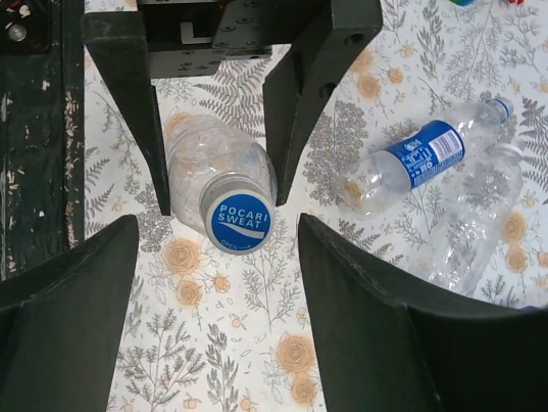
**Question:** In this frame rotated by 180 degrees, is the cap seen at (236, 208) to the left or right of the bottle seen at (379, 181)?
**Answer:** right

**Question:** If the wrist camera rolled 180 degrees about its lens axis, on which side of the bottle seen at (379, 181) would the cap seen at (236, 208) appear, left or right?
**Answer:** right

